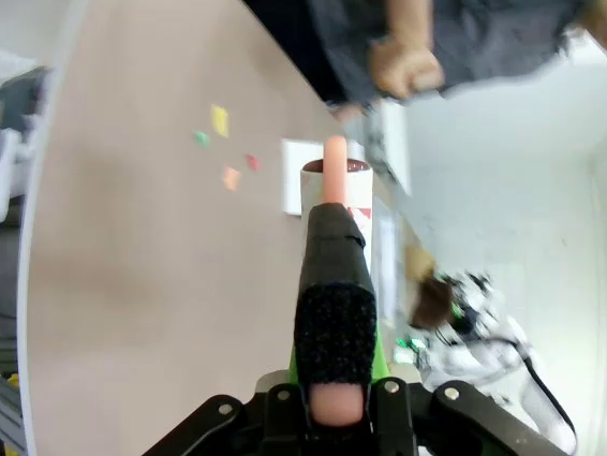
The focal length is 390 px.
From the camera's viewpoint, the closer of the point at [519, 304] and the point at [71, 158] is the point at [71, 158].
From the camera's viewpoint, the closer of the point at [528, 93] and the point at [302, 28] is the point at [302, 28].
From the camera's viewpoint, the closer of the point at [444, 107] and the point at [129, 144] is the point at [129, 144].
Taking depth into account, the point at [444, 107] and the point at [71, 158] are 137 inches apart.
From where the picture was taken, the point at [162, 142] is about 12 inches away.
